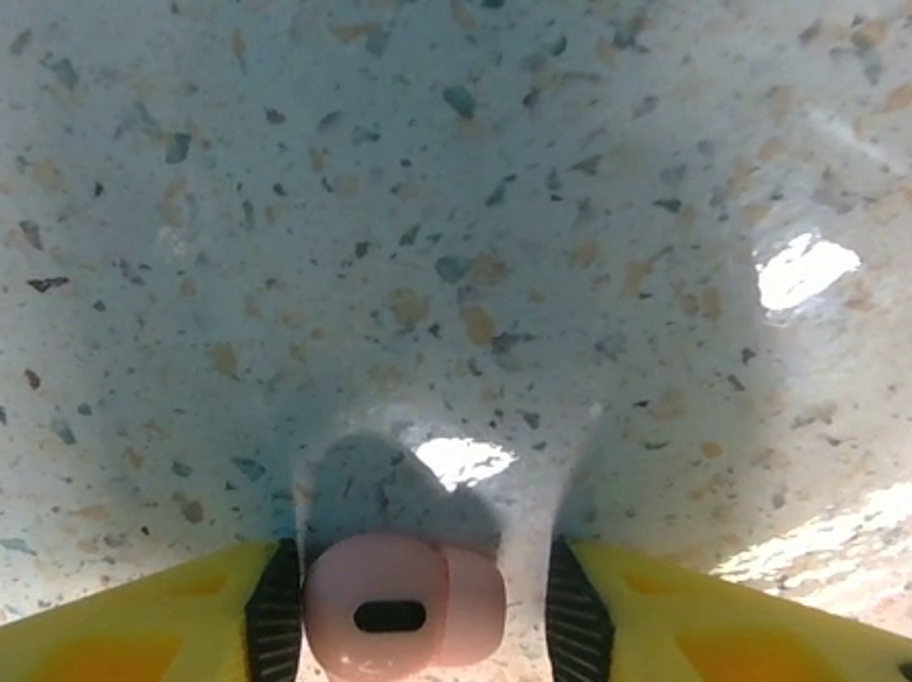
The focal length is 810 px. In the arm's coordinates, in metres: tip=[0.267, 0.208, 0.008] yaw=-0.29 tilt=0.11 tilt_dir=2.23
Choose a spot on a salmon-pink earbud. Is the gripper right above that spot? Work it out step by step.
Salmon-pink earbud: at (379, 608)
Spot straight below the gripper: (424, 583)
Offset right in the picture ≈ -0.004 m
Offset up in the picture ≈ 0.002 m
Picture right, in the arm's axes = (cos(yaw), sin(yaw)) = (cos(-0.29), sin(-0.29)) = (0.958, -0.286)
Picture up, in the arm's axes = (-sin(yaw), cos(yaw)) = (0.286, 0.958)
Move = offset right * picture right + offset up * picture up = -0.004 * (0.958, -0.286) + 0.002 * (0.286, 0.958) = (-0.003, 0.003) m
New position = tip + move = (0.267, 0.208) + (-0.003, 0.003) = (0.264, 0.211) m
Length of the move = sqrt((-0.003)^2 + 0.003^2) = 0.004 m
Lined up (within 0.02 m)? 0.004 < 0.02, so yes
